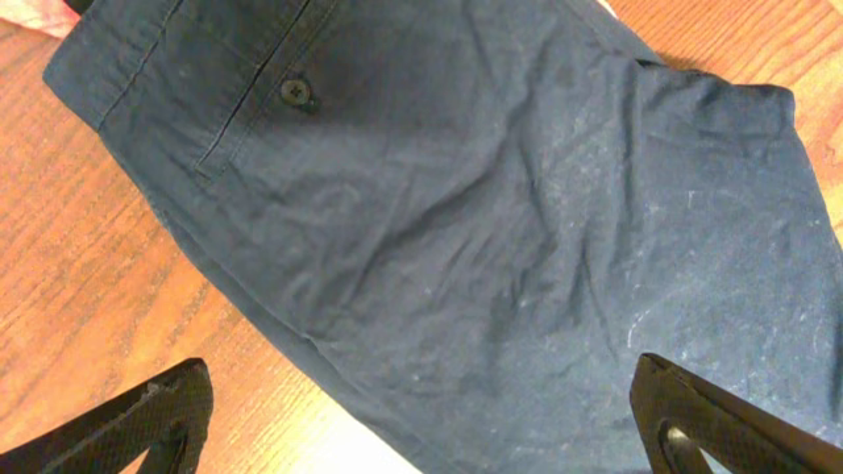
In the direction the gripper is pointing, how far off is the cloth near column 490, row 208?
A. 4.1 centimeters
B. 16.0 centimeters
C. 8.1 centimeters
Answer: B
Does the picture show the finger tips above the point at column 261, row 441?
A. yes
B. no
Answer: A
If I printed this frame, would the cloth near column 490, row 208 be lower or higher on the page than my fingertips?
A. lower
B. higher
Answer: B
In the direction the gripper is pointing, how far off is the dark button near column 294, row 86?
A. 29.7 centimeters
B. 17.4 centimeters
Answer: B
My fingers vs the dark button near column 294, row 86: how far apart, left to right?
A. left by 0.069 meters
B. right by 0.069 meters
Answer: A
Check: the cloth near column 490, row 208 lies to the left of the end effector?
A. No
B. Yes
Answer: A
